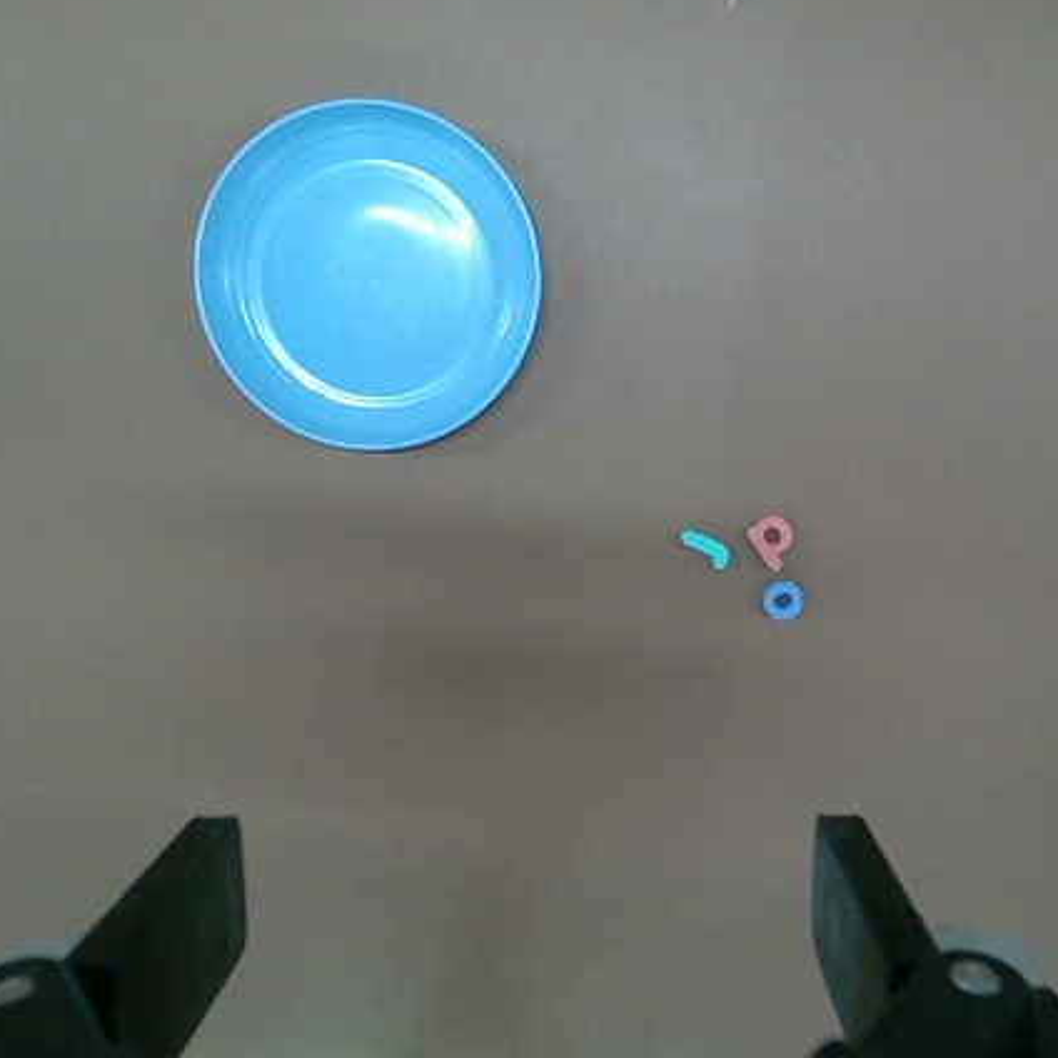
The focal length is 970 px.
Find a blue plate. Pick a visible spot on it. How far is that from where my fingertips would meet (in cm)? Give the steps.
Where the fingertips would meet: at (530, 835), depth ≈ 16.4 cm
Blue plate: at (365, 240), depth ≈ 57.3 cm
Forward = object depth − fingertip depth = 57.3 − 16.4 = 40.9 cm
Right of the fingertips ≈ -12.4 cm
Down from the fingertips ≈ -19.8 cm
Total distance = √(forward² + right² + down²) = √(40.9² + (-12.4)² + (-19.8)²) = 47.1 cm
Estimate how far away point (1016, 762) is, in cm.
63.4
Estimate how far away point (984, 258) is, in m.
0.585
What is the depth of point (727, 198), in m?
0.578
